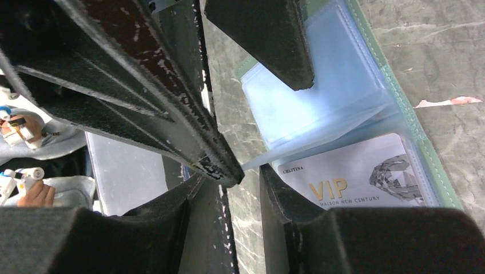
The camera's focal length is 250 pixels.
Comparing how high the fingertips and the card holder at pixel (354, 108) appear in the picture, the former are lower.
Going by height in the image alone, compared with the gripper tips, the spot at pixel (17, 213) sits lower.
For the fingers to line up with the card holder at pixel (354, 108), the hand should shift 7 centimetres right.
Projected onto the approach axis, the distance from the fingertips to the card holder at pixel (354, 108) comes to 2 centimetres.
